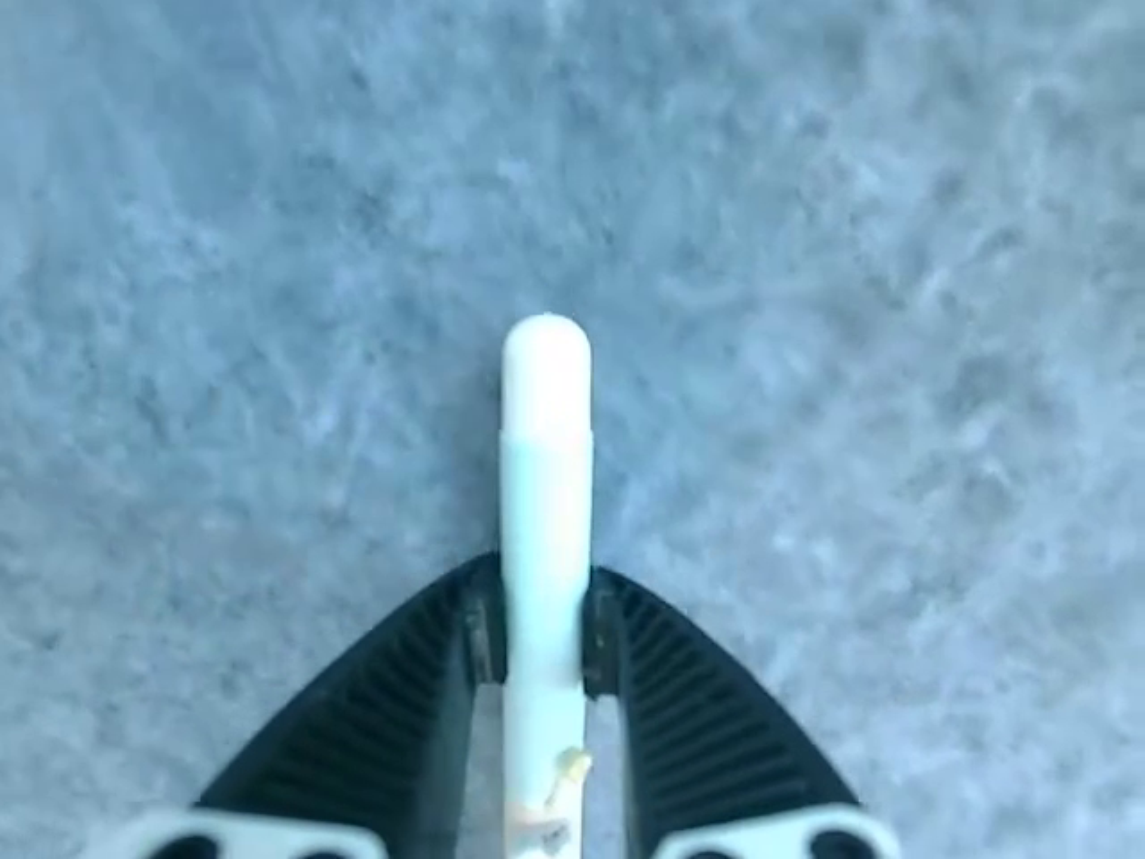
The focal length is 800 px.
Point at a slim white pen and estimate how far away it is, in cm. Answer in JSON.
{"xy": [546, 374], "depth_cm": 10.5}
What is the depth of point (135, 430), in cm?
11.4
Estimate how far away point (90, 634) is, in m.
0.127
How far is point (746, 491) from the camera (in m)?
0.116
